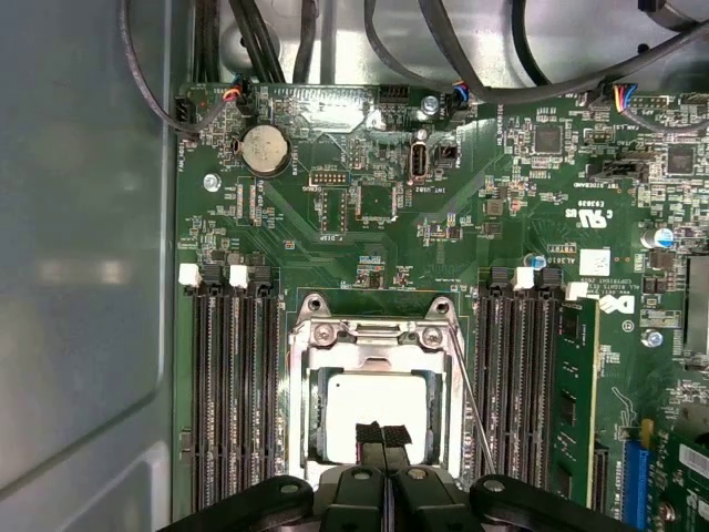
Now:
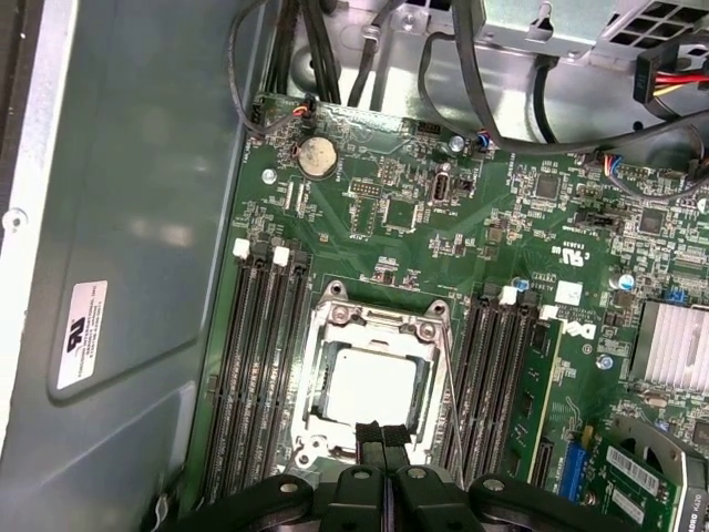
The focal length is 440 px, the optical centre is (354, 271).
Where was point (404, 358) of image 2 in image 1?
[410, 374]
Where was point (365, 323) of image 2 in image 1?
[355, 339]
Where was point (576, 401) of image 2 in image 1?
[625, 391]
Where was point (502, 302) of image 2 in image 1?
[517, 287]
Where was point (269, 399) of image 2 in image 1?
[257, 449]
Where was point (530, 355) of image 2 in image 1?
[561, 346]
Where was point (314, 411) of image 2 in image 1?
[312, 455]
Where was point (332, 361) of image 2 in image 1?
[324, 392]
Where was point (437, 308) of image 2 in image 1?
[439, 307]
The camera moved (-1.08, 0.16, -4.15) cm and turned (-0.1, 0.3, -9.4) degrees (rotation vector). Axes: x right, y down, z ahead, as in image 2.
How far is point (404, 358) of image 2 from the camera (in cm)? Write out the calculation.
Same point in image 1: (410, 374)
Lens distortion: small
With the camera's turn undone = (410, 374) rotated by (0.1, -0.3, 9.4) degrees = (390, 381)
Parallax in y = 381 − 358 = 23 px
Pixels from centre = 381 − 271 = 110 px
Depth = (focal length × move down − pixels from centre × move ahead) ÷ parallax = (440 × 0.16 − 110 × (-4.15)) ÷ 23 = (70.4 − (-456.5)) ÷ 23 = 526.9 ÷ 23 = 22.9 cm
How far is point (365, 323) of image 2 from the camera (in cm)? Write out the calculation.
Same point in image 1: (355, 339)
Lens distortion: small
With the camera's turn undone = (355, 339) rotated by (0.1, -0.3, 9.4) degrees = (342, 337)
Parallax in x = 342 − 365 = -23 px
Pixels from centre = 342 − 354 = -12 px
Depth = (focal length × move right − pixels from centre × move ahead) ÷ parallax = (440 × (-1.08) − (-12) × (-4.15)) ÷ (-23) = (-475.2 − 49.8) ÷ (-23) = -525 ÷ (-23) = 22.8 cm
